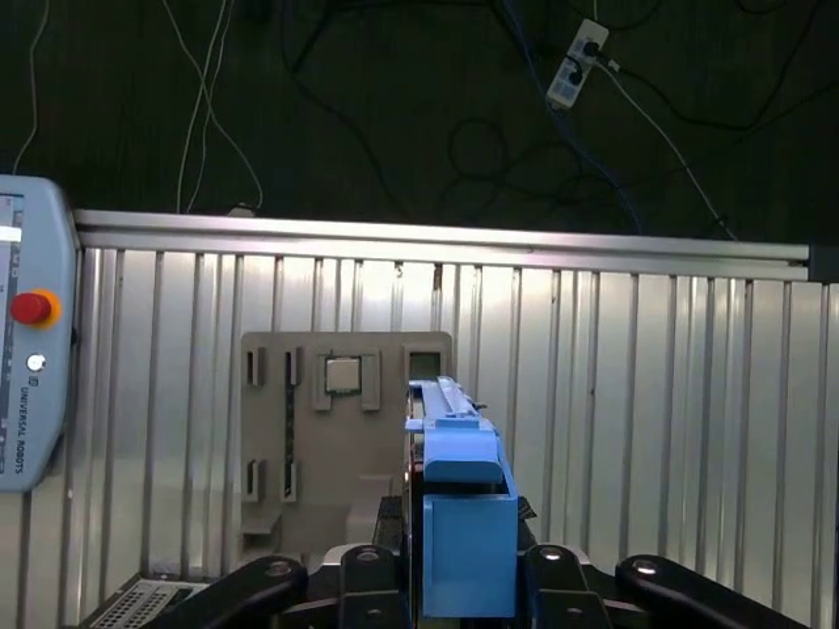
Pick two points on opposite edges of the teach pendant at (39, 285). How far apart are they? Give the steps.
Actual size ≈ 28.5 cm
Opposite edges: (39, 178), (39, 481)
Size in pixels = 481 - 178 = 303 px
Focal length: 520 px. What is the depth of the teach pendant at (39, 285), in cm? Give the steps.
Depth = focal length * actual size / size in pixels = 520 * 28.5 / 303 = 48.9 cm
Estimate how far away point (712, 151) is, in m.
1.390
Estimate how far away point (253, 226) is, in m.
0.521
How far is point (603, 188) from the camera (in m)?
1.379
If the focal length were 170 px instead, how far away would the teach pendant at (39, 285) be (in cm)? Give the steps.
Depth = focal length * actual size / size in pixels = 170 * 28.5 / 303 = 16.0 cm
